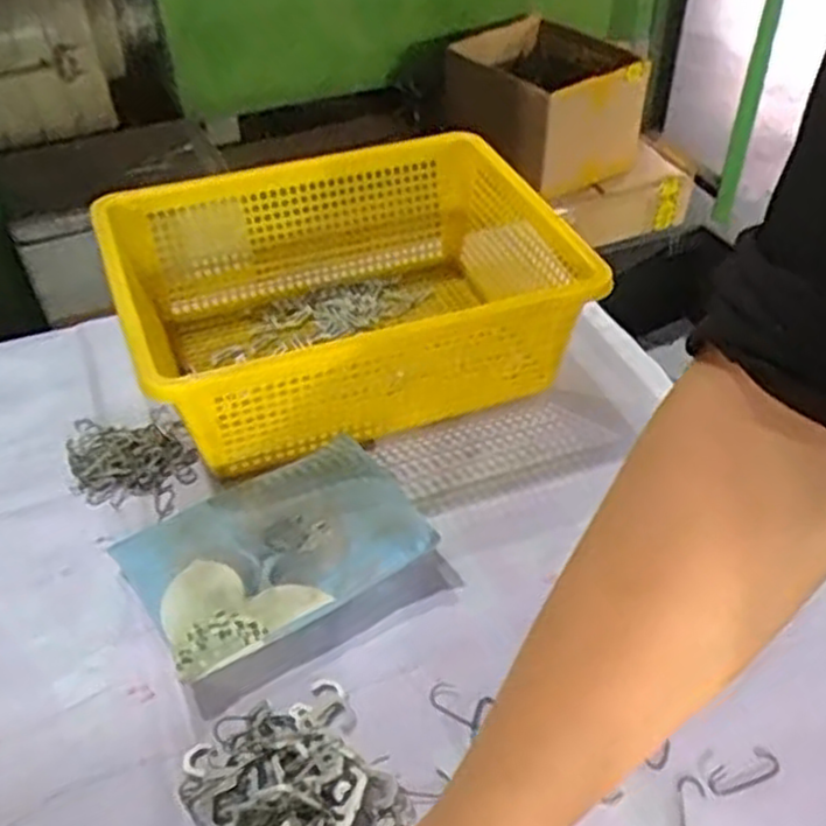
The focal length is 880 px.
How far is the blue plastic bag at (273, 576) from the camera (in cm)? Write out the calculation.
Endpoints: (148, 614), (402, 488)
Real span: about 16.8 cm
Apparent span = sqrt((402 - 148)^2 + (614 - 488)^2) = 284 px
Distance from the camera = focal length * real span / apparent span = 880 * 16.8 / 284 = 52.1 cm
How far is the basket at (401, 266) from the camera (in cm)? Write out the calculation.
Endpoints: (140, 388), (609, 266)
Real span: about 35.1 cm
Apparent span = sqrt((609 - 140)^2 + (388 - 266)^2) = 485 px
Distance from the camera = focal length * real span / apparent span = 880 * 35.1 / 485 = 63.7 cm
